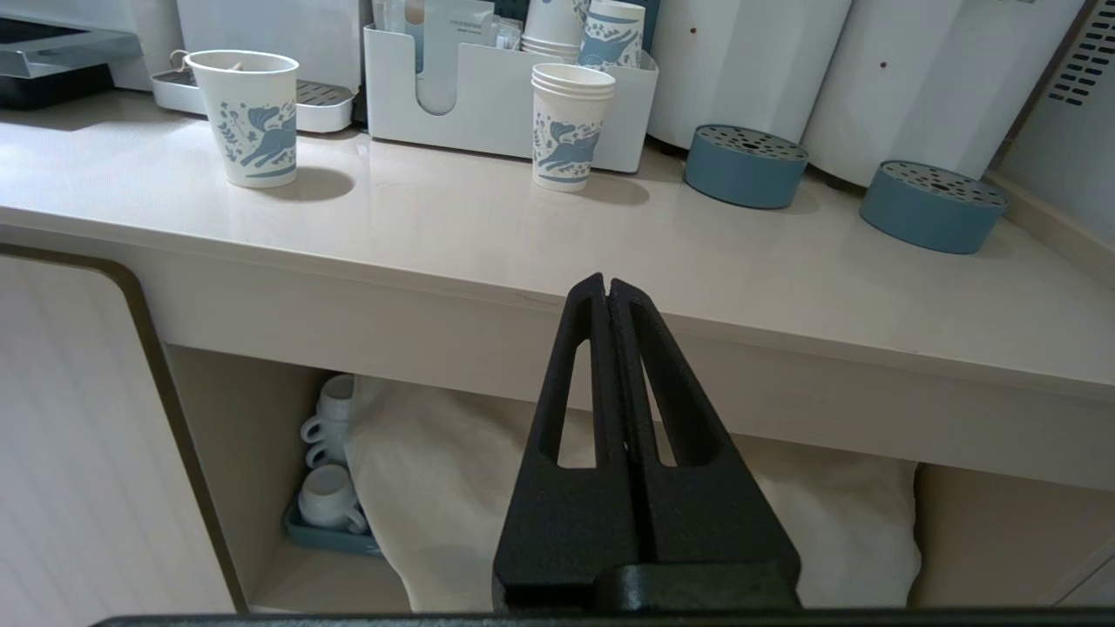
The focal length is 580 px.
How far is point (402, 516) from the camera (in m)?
0.666
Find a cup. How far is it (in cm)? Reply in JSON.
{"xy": [246, 79], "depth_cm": 39.7}
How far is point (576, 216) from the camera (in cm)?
48.9
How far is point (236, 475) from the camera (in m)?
0.586
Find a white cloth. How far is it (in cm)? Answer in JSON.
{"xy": [435, 438], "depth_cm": 67.4}
